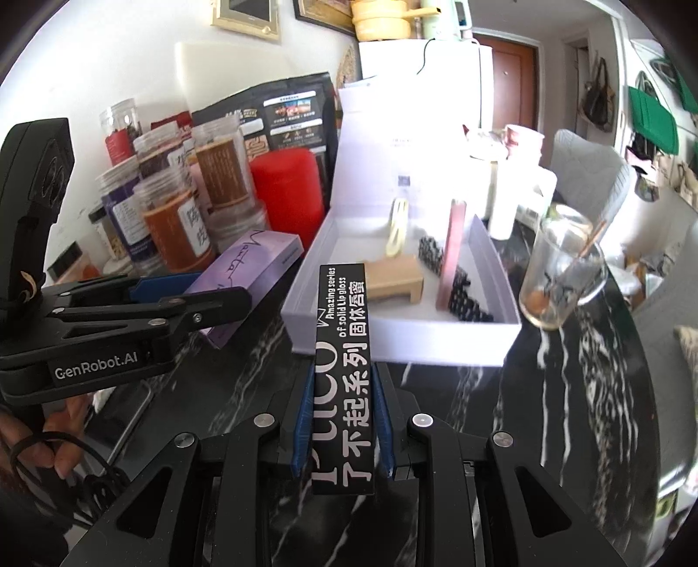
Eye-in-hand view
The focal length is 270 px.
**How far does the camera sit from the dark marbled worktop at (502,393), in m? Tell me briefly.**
The depth of the dark marbled worktop at (502,393) is 0.213m.

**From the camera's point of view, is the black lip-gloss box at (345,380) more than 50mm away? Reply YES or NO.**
YES.

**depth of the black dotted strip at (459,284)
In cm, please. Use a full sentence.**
From the lens, the black dotted strip at (459,284) is about 28.4cm away.

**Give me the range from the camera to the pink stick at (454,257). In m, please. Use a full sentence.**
The distance between the lens and the pink stick at (454,257) is 0.242m.

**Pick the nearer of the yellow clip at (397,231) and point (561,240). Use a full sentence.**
Between the yellow clip at (397,231) and point (561,240), the one that comes first in depth is point (561,240).

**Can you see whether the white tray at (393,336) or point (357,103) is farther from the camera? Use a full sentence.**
Between the white tray at (393,336) and point (357,103), the more distant from the lens is point (357,103).

